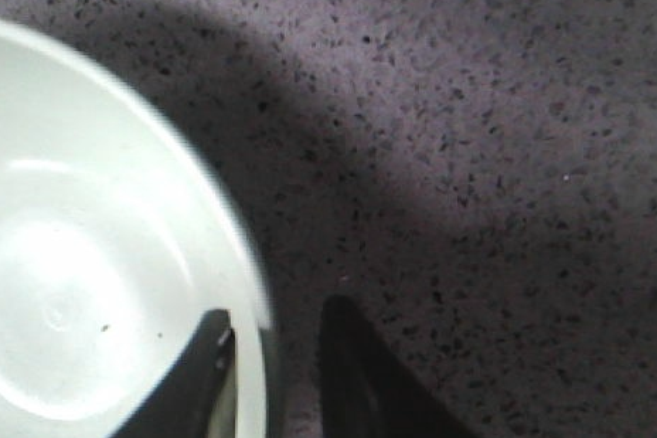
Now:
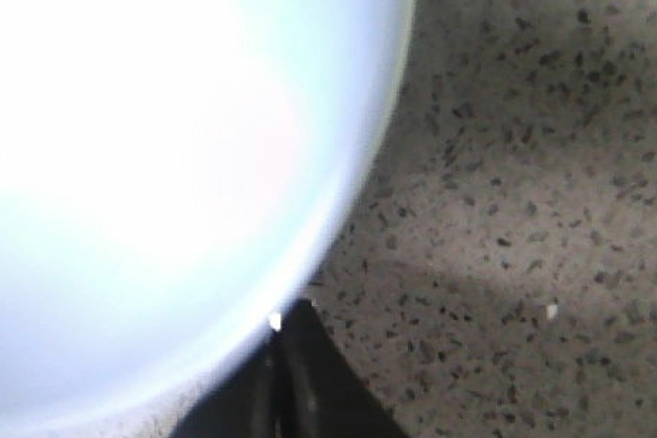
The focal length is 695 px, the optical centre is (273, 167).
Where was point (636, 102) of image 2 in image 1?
[478, 380]
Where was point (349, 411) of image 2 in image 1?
on the gripper
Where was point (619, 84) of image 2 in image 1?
[465, 363]
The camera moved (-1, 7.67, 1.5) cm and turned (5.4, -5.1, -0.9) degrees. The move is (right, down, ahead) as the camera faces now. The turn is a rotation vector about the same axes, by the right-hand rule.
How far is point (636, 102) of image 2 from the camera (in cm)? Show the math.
Same point in image 1: (478, 380)
Lens distortion: small
With the camera's turn undone = (478, 380) rotated by (-5.4, 5.1, 0.9) degrees = (552, 466)
Disparity in y = 466 - 102 = 364 px
Pixels from centre = 466 - 167 = 299 px
Depth = (focal length · move down - pixels from centre · move ahead) / disparity = (695 · 7.67 - 299 · 1.5) / 364 = (5330.65 - 448.5) / 364 = 4882.15 / 364 = 13.4 cm
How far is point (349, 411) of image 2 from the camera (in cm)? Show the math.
Same point in image 1: it moves with the camera, so can't triangulate
Estimated depth ≈ 8.0 cm
